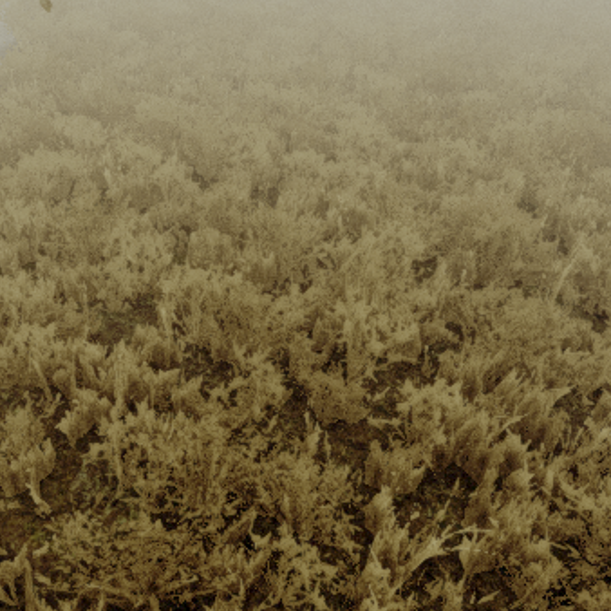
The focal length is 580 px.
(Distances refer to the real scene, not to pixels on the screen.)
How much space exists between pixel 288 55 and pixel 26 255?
680 centimetres

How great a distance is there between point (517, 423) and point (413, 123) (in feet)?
14.6

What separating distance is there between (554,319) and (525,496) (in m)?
1.74

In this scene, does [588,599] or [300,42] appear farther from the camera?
[300,42]

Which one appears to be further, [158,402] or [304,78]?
[304,78]

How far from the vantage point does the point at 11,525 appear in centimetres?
304

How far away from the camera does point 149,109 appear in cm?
634

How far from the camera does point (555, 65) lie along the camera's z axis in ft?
33.2

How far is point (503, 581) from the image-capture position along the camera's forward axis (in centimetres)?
341

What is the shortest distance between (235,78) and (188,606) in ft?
25.7

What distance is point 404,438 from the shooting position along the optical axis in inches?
154

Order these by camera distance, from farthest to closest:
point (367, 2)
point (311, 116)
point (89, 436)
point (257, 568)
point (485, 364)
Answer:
point (367, 2) > point (311, 116) > point (485, 364) > point (89, 436) > point (257, 568)

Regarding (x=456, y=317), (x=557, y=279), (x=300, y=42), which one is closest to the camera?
(x=456, y=317)

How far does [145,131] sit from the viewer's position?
6.48 metres

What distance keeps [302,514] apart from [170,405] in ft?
3.81

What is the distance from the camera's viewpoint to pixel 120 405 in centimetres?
323

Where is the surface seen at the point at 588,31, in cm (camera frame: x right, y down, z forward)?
(613, -611, 1319)

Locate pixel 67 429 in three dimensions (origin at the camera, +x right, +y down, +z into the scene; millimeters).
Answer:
(-1406, 717, 3346)

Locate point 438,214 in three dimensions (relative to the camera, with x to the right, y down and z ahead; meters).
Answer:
(1.37, -1.02, 6.41)

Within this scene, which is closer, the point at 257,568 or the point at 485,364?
the point at 257,568

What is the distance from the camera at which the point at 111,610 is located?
2867mm

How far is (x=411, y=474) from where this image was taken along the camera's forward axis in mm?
3545

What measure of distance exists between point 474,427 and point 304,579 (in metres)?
1.44
